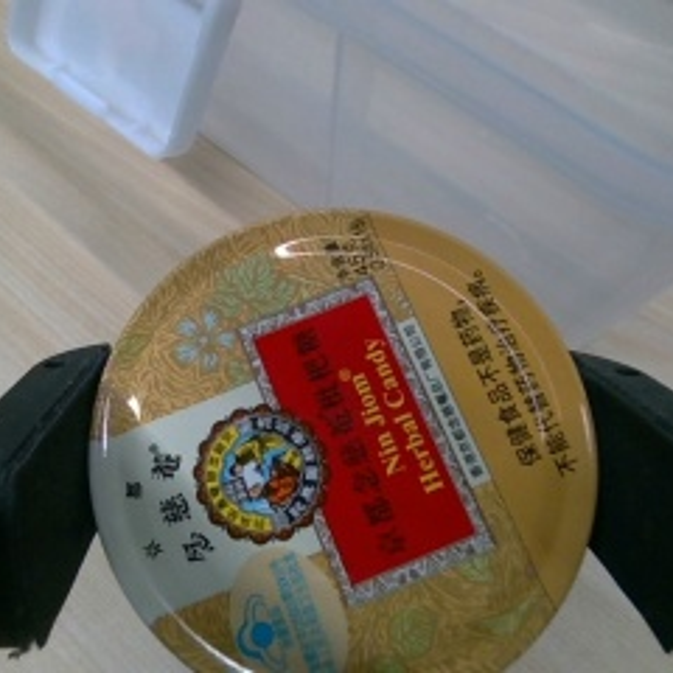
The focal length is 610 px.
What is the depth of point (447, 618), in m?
0.067
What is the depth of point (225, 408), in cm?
7.3
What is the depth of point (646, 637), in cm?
16.8
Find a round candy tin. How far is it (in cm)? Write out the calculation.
Pixel: (346, 452)
Edge pixels: (93, 440), (590, 440)
Size in pixels = 590 - 93 = 497 px
Real size ~ 5.9 cm
Depth = focal length * real size / size in pixels = 610 * 5.9 / 497 = 7.2 cm
